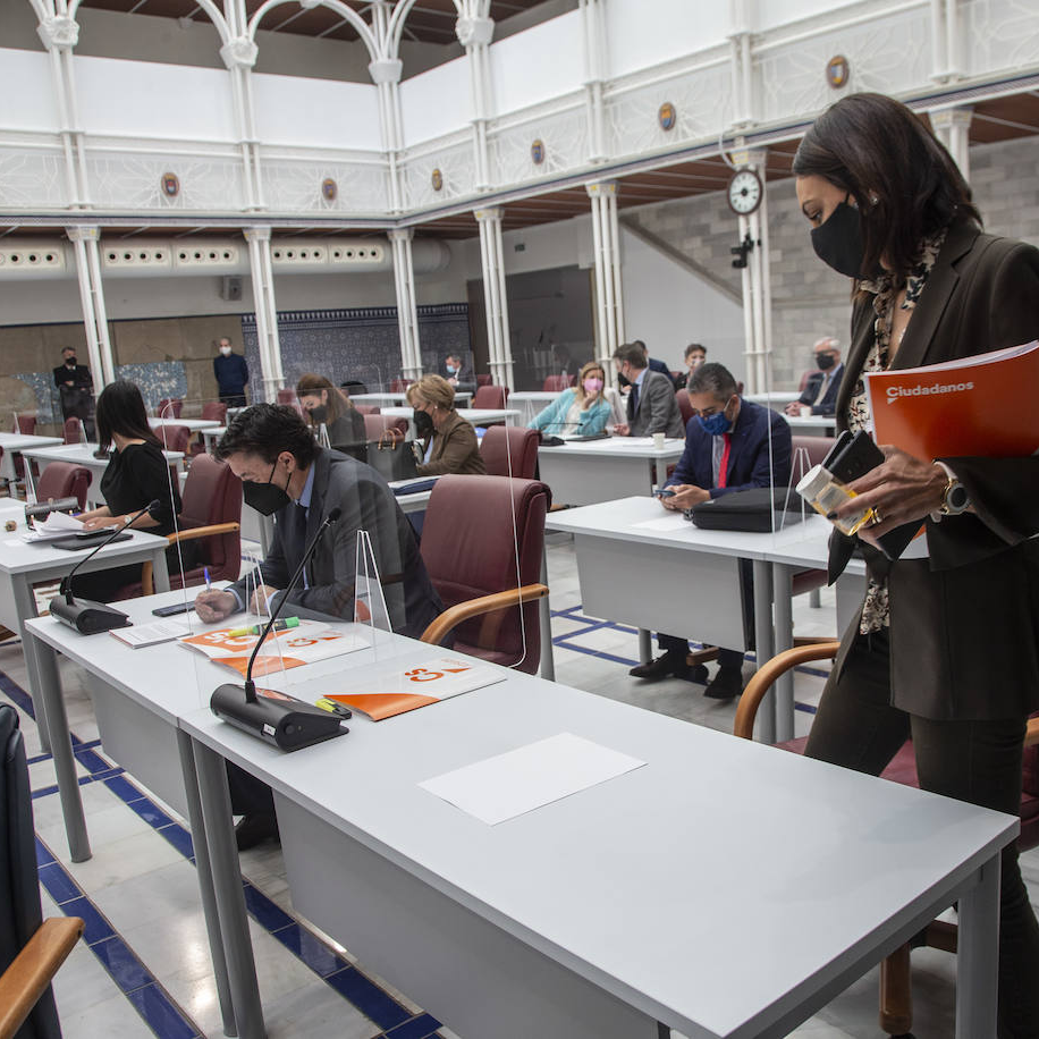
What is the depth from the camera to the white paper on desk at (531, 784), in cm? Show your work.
Edges: (420, 786), (643, 763)
Actual size parallel to the image plane ≈ 35.7 cm
Size in the image = √((643 - 420)² + (786 - 763)²) = 224 px
Focal length ≈ 1010 px
Depth = focal length · actual size / size in the image = 1010 · 35.7 / 224 = 161.0 cm
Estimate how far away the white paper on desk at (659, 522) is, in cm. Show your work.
Edges: (634, 528), (689, 520)
Actual size parallel to the image plane ≈ 21.1 cm
Size in the image = √((689 - 634)² + (528 - 520)²) = 56 px
Depth = focal length · actual size / size in the image = 1010 · 21.1 / 56 = 380.6 cm
